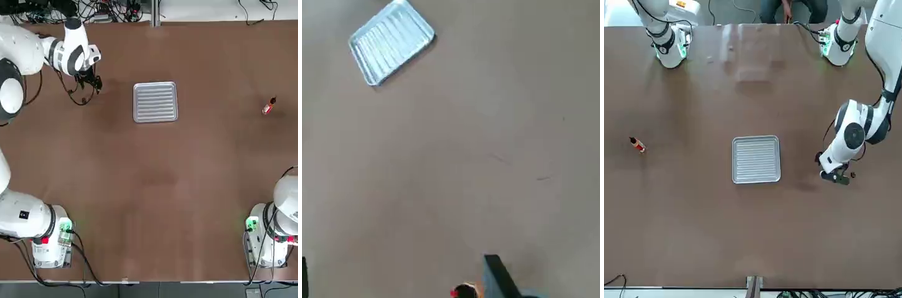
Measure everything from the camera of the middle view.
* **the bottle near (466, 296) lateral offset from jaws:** 6.4 cm to the right
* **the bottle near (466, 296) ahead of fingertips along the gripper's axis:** 15.1 cm
